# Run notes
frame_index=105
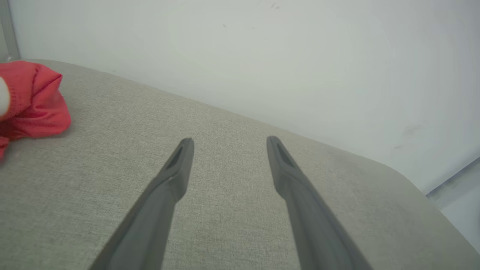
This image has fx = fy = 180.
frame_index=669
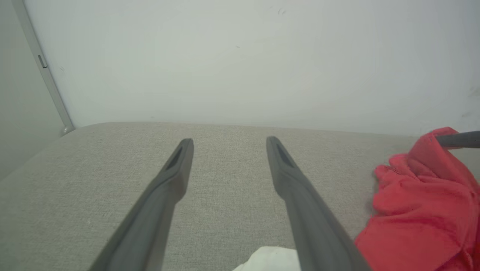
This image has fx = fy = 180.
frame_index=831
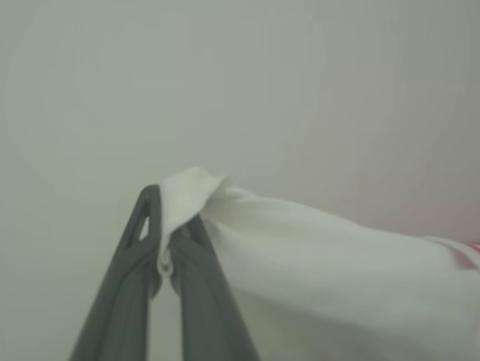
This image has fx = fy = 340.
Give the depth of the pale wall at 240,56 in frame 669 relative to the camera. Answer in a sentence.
The range from the camera to the pale wall at 240,56 in frame 669 is 51.5 centimetres.
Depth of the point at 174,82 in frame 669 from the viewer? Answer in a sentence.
Seen from the camera, the point at 174,82 in frame 669 lies at a depth of 55.1 centimetres.
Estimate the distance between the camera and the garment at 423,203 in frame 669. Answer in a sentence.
The depth of the garment at 423,203 in frame 669 is 19.5 centimetres.
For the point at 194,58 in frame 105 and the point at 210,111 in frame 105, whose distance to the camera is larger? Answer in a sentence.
Seen from the camera, of the point at 194,58 in frame 105 and the point at 210,111 in frame 105 the further one is the point at 194,58 in frame 105.
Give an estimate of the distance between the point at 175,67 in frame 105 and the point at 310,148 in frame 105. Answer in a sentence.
The estimated distance from the point at 310,148 in frame 105 to the point at 175,67 in frame 105 is 44.2 centimetres.
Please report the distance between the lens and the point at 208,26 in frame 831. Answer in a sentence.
The depth of the point at 208,26 in frame 831 is 35.5 centimetres.
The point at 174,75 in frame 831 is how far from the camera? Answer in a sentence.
The range from the camera to the point at 174,75 in frame 831 is 35.3 centimetres.
